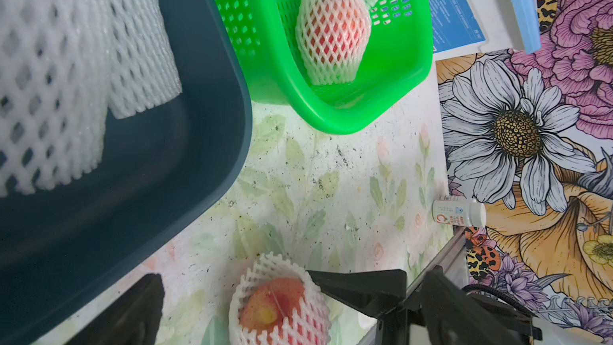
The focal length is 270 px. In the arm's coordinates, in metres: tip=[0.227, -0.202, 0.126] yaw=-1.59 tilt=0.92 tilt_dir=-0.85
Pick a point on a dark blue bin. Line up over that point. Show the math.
Dark blue bin: pixel (21, 257)
Where the gripper would land: (171, 232)
Offset right in the image ≈ -0.072 m
Offset up in the image ≈ 0.000 m
Image right, in the arm's axes = (cos(yaw), sin(yaw)) = (cos(-1.59), sin(-1.59)) = (-0.019, -1.000)
Image up, in the arm's axes = (-sin(yaw), cos(yaw)) = (1.000, -0.019)
Move = offset right * image right + offset up * image up = -0.072 * (-0.019, -1.000) + 0.000 * (1.000, -0.019) = (0.001, 0.072) m
Goal = tip + move = (0.227, -0.202) + (0.001, 0.072) = (0.228, -0.130) m
Distance to move = sqrt(0.001^2 + 0.072^2) = 0.072 m
Lined up before moving (within 0.02 m)? 0.072 >= 0.02, so no
